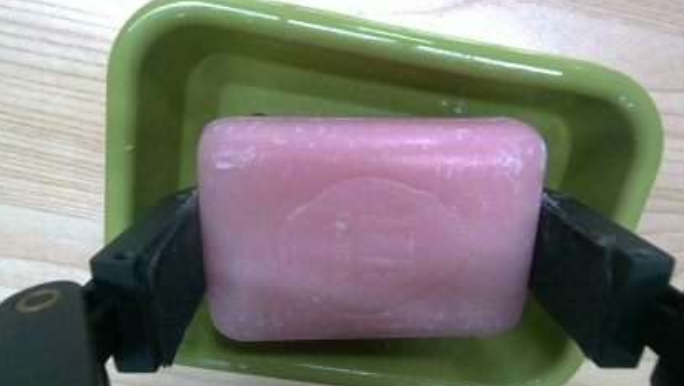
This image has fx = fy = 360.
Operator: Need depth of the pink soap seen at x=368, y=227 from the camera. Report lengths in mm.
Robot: 71 mm
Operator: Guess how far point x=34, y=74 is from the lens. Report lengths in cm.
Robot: 10.9 cm
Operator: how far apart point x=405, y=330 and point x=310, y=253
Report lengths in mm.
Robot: 27 mm
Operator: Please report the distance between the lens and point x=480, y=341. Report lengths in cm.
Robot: 10.9 cm
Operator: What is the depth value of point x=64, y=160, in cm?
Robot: 11.5 cm
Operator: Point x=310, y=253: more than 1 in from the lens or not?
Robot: Yep
